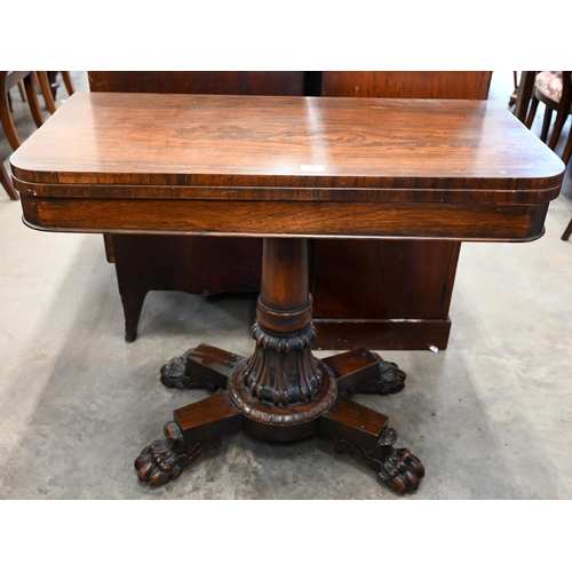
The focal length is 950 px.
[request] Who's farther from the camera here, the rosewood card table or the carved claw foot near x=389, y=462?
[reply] carved claw foot
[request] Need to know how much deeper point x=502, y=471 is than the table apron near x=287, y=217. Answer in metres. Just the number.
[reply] 0.35
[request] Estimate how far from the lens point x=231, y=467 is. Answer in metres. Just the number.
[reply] 1.88
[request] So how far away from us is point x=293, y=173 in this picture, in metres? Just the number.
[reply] 1.50
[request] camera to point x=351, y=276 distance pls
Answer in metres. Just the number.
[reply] 2.14
